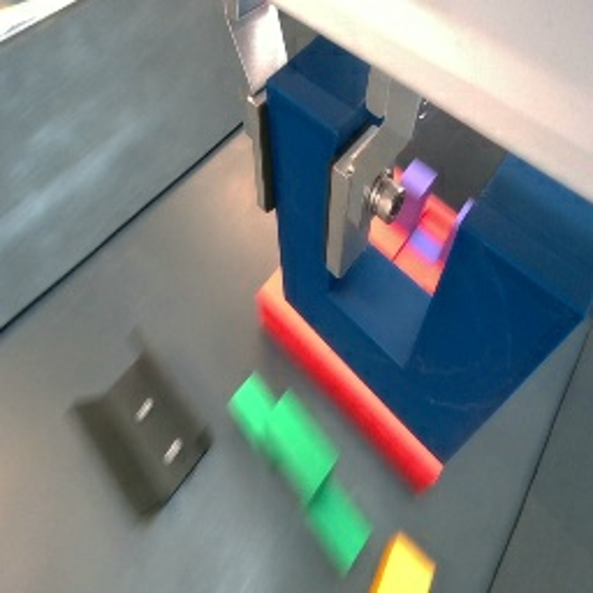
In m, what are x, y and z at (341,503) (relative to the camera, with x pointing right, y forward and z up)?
(0.047, 0.329, -0.143)

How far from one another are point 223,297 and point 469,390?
37.6 cm

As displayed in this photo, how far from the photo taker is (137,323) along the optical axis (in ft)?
1.472

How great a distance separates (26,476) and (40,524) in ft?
0.144

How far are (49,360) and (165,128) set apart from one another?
28.4cm

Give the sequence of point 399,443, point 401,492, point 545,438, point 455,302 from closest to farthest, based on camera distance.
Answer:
point 455,302, point 399,443, point 401,492, point 545,438

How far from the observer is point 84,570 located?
1.119ft

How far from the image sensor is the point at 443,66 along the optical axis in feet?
0.213

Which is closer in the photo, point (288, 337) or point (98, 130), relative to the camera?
point (288, 337)

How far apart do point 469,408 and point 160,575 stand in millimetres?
332

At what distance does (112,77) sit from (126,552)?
0.447m

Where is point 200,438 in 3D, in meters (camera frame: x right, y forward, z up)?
(-0.092, 0.372, -0.111)

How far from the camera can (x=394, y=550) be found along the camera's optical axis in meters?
0.321

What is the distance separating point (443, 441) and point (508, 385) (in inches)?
2.03

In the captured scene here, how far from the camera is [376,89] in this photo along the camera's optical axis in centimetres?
9.3

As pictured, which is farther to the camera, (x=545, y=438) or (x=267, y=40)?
(x=545, y=438)

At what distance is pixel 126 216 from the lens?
19.93 inches

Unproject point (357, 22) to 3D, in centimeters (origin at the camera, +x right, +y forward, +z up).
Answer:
(1.4, 7.3, 4.2)

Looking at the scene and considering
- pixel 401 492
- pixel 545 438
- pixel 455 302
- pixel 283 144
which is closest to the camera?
pixel 455 302

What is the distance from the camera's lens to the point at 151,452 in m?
0.381

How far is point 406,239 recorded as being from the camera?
1.472ft

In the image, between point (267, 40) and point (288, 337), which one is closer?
point (267, 40)

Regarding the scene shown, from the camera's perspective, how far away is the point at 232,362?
0.431 meters
